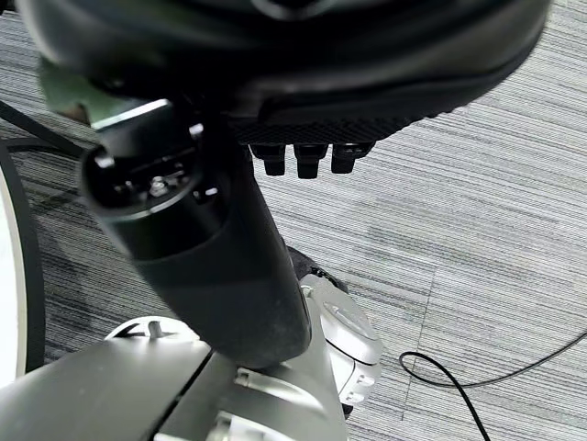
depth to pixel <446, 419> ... 57.1 cm.
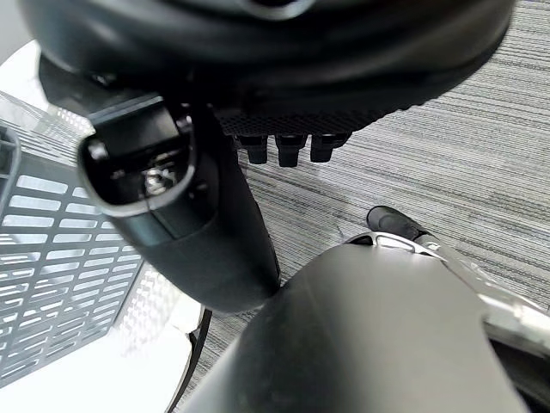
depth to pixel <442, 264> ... 9.9 cm.
